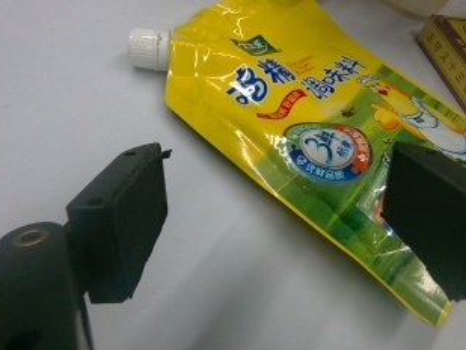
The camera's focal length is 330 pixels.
> The yellow spouted pouch stays put; if you carried the white cap at (150,41) there, would you move it right or left across the image? Answer in JSON.
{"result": "right"}
> Determine whether the white cap at (150,41) is down or up from the yellow spouted pouch in the image. Answer in JSON.
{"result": "up"}
> Assess: is the white cap at (150,41) too wide for a finger spread of 2 inches? Answer in JSON.
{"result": false}
